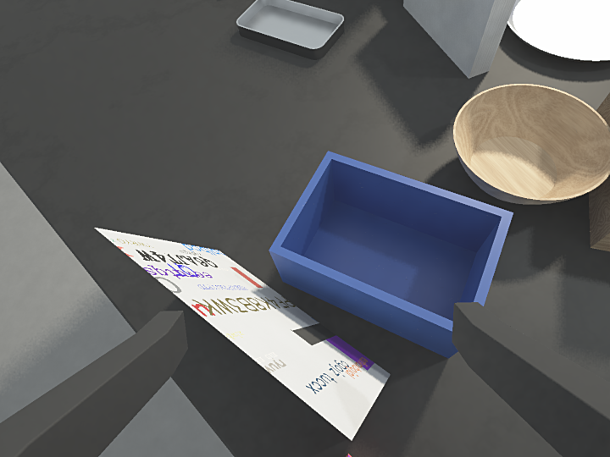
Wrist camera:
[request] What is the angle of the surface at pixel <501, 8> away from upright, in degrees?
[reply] 0
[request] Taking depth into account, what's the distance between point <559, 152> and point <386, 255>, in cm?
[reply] 16.2
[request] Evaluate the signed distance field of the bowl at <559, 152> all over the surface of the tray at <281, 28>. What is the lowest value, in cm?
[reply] 16.4
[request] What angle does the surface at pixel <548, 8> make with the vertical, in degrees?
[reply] 90
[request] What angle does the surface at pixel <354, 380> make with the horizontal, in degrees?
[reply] 68
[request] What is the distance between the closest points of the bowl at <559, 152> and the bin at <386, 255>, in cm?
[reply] 2.5
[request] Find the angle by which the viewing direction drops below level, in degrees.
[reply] 61
